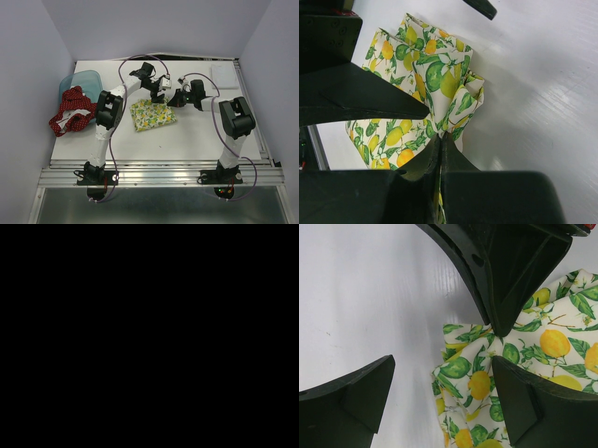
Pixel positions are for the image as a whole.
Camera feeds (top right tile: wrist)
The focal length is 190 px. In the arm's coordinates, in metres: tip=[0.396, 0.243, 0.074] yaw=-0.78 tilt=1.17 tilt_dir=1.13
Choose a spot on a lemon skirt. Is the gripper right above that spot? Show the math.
Lemon skirt: at (439, 79)
Where the gripper would land: (470, 138)
Gap right in the image ~ 0.012 m (measured in the arm's xy plane; from this camera angle, the point appears left of the landing spot)
Gap up in the image ~ 0.041 m
Image right, in the arm's axes = (cos(yaw), sin(yaw)) = (cos(-0.78), sin(-0.78)) = (0.711, -0.703)
Image up, in the arm's axes = (-sin(yaw), cos(yaw)) = (0.703, 0.711)
Move = gap right * image right + gap up * image up = 0.012 * (0.711, -0.703) + 0.041 * (0.703, 0.711) = (0.037, 0.021) m
Target = tip + move = (0.396, 0.243) + (0.037, 0.021) = (0.433, 0.264) m
Distance to move = sqrt(0.037**2 + 0.021**2) = 0.043 m
Lined up (within 0.02 m)? 0.043 >= 0.02, so no
